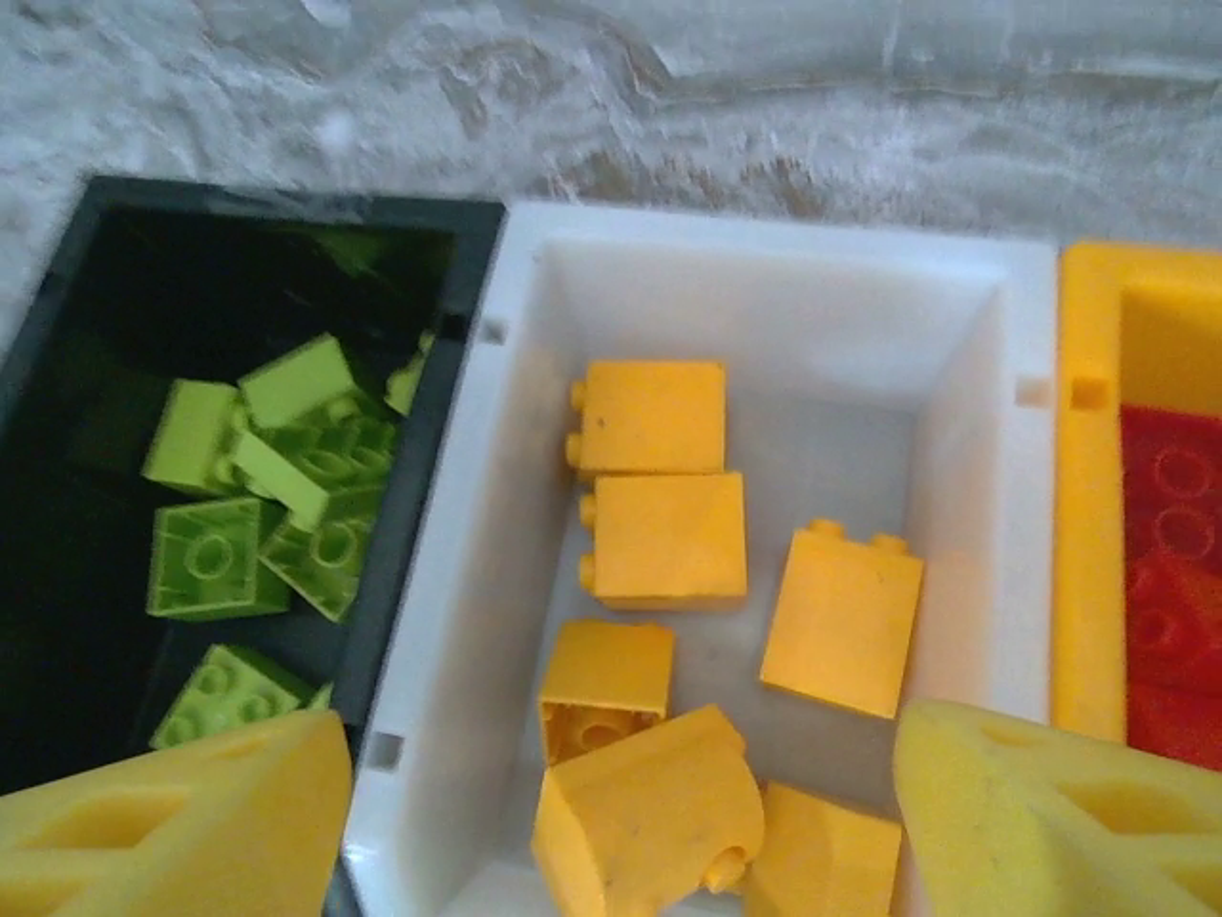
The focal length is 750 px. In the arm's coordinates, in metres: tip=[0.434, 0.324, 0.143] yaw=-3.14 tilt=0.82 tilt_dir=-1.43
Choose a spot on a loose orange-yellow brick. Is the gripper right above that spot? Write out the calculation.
Loose orange-yellow brick: pixel (640, 822)
Spot straight below the gripper: (676, 741)
Offset right in the image ≈ -0.007 m
Offset up in the image ≈ -0.016 m
Image right, in the arm's axes = (cos(yaw), sin(yaw)) = (cos(-3.14), sin(-3.14)) = (-1.000, -0.002)
Image up, in the arm's axes = (-sin(yaw), cos(yaw)) = (0.002, -1.000)
Move = offset right * image right + offset up * image up = -0.007 * (-1.000, -0.002) + (-0.016) * (0.002, -1.000) = (0.007, 0.016) m
Target = tip + move = (0.434, 0.324) + (0.007, 0.016) = (0.441, 0.340) m
Distance to move = sqrt(0.007^2 + 0.016^2) = 0.017 m
Lined up (within 0.02 m)? 0.017 < 0.02, so yes
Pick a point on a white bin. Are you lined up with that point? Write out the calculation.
White bin: pixel (764, 239)
Spot straight below the gripper: (676, 741)
Offset right in the image ≈ 0.028 m
Offset up in the image ≈ 0.103 m
Image right, in the arm's axes = (cos(yaw), sin(yaw)) = (cos(-3.14), sin(-3.14)) = (-1.000, -0.002)
Image up, in the arm's axes = (-sin(yaw), cos(yaw)) = (0.002, -1.000)
Move = offset right * image right + offset up * image up = 0.028 * (-1.000, -0.002) + 0.103 * (0.002, -1.000) = (-0.028, -0.103) m
Target = tip + move = (0.434, 0.324) + (-0.028, -0.103) = (0.406, 0.221) m
Distance to move = sqrt((-0.028)^2 + (-0.103)^2) = 0.107 m
Lined up (within 0.02 m)? 0.107 >= 0.02, so no
